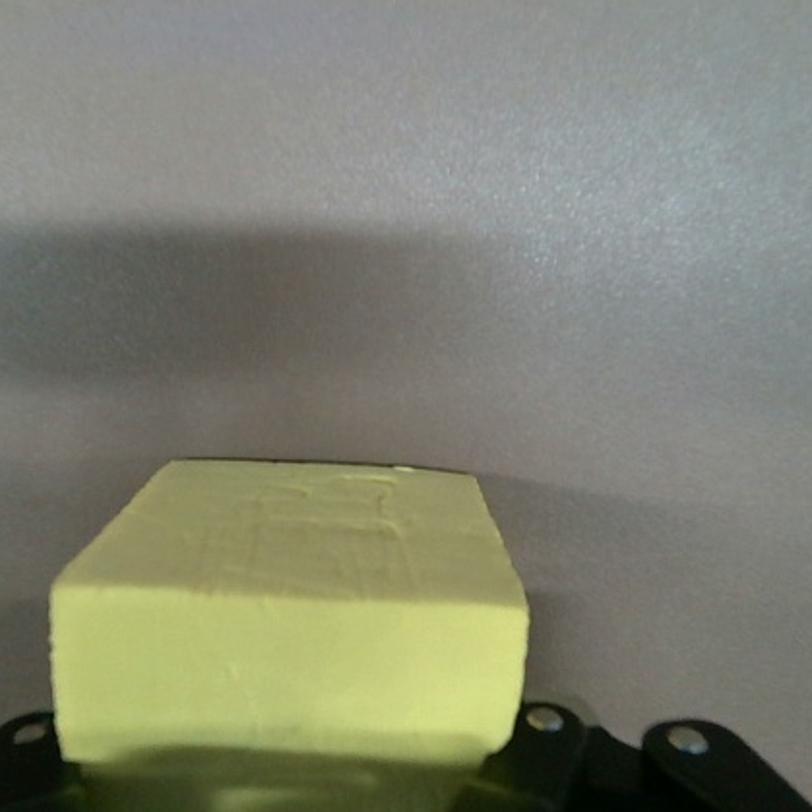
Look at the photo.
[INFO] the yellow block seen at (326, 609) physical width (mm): 61
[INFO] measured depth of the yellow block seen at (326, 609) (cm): 10
